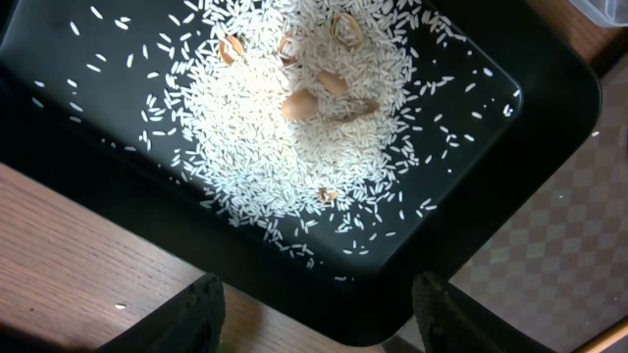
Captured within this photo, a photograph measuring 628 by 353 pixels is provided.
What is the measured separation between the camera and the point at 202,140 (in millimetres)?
179

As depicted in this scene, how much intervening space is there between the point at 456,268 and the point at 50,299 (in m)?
0.261

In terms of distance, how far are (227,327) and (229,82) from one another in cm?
17.2

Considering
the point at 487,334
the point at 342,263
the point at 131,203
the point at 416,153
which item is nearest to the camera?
the point at 487,334

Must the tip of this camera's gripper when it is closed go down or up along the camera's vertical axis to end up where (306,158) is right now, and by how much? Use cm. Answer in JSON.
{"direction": "up", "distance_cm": 4.4}

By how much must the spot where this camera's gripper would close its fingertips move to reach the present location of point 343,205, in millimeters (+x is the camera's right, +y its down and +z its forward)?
(18, -16, 101)

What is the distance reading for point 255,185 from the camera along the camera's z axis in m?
0.189

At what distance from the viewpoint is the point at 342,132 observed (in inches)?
7.03

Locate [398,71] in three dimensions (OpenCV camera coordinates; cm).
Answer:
(4.4, -5.7, 17.1)

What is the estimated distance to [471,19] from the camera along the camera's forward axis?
0.159 metres

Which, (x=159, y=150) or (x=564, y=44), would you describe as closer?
(x=564, y=44)

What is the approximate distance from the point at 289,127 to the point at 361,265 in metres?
0.104

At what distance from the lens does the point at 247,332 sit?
233mm

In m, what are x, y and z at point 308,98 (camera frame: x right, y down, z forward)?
(-0.004, -0.042, 0.170)

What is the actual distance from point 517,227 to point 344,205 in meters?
0.118

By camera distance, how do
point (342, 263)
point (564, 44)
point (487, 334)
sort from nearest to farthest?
point (487, 334) < point (564, 44) < point (342, 263)

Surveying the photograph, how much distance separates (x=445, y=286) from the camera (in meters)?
0.079

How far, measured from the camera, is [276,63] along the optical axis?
165 mm

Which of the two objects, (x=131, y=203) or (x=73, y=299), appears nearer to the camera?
(x=131, y=203)

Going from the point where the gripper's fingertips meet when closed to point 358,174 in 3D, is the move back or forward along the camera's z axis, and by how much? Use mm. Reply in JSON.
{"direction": "forward", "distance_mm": 94}

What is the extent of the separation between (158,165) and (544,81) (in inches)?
8.45

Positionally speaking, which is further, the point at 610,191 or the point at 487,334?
the point at 610,191

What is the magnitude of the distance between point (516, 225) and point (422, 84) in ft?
0.380

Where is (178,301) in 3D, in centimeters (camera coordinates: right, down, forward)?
(-3.2, 2.8, 7.2)

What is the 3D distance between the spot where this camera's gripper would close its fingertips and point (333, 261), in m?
0.119

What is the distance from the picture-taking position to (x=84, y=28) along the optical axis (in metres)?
0.159

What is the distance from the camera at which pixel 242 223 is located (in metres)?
0.197
